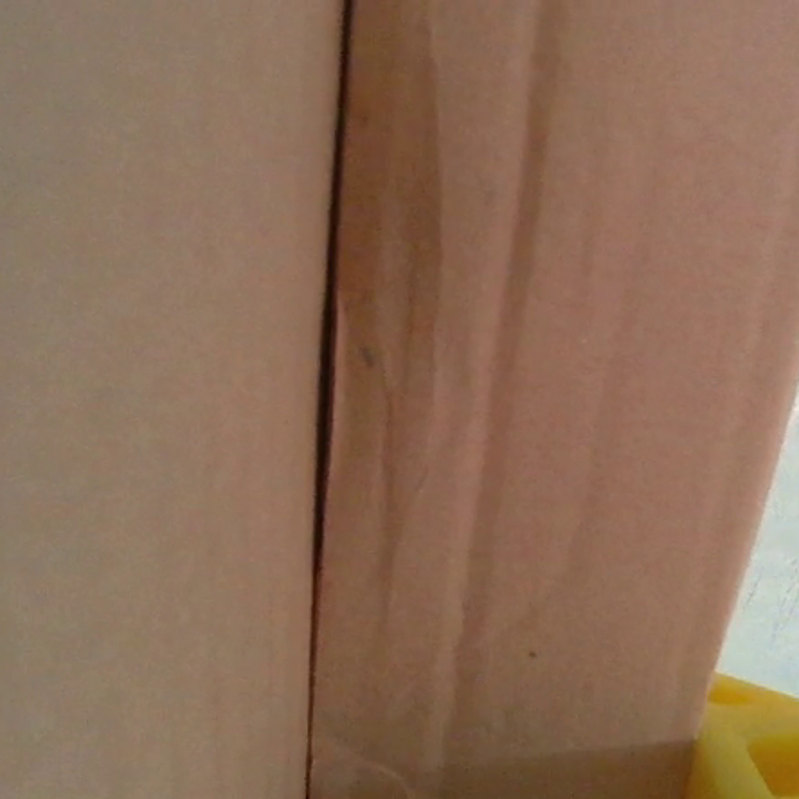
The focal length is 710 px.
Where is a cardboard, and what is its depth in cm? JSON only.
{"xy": [592, 193], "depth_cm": 5.4}
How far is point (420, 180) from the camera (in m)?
0.05
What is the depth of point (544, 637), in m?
0.06
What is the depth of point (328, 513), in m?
0.06
